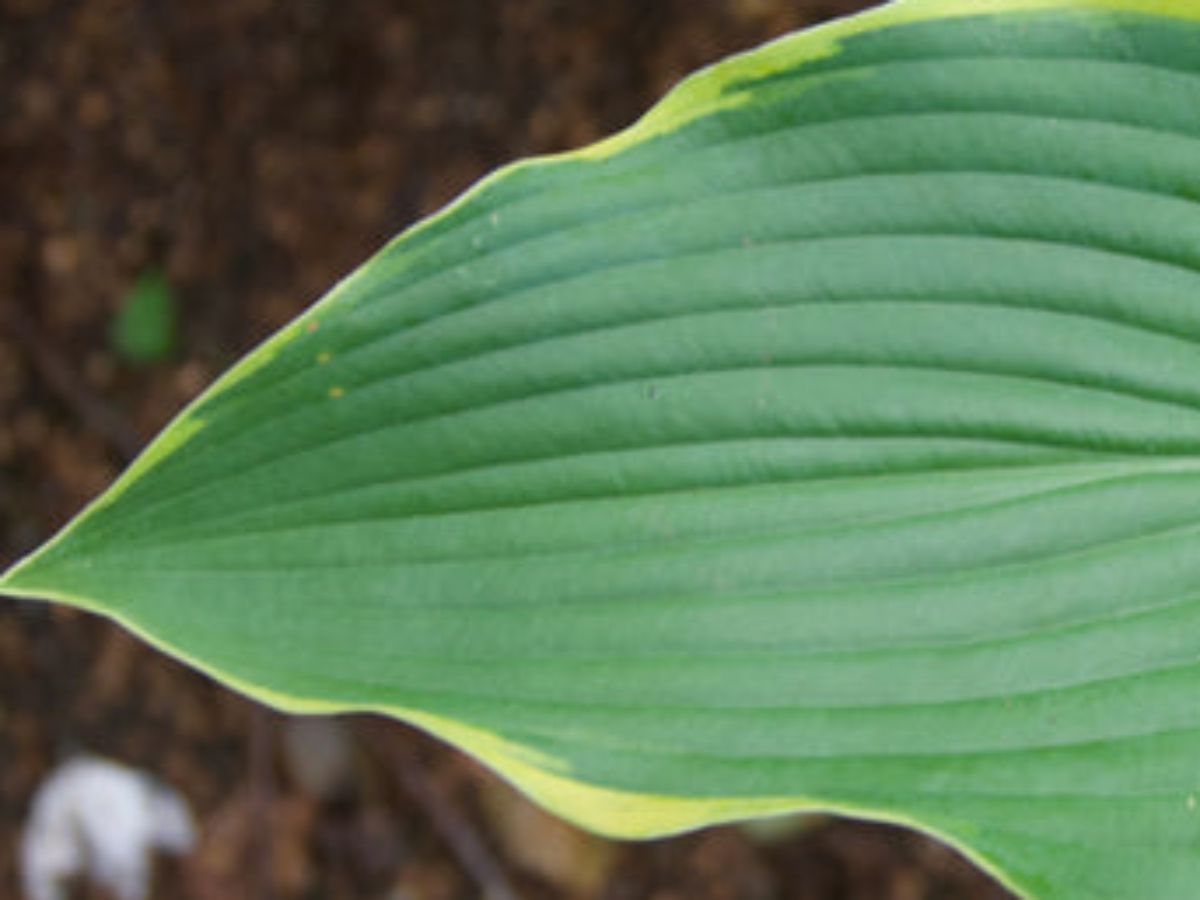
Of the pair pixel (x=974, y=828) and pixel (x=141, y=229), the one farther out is pixel (x=141, y=229).
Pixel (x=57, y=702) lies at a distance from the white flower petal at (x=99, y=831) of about 24 mm.
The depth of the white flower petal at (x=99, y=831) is 492 mm.
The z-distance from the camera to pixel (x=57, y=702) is 495 mm.
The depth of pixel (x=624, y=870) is 477 mm.
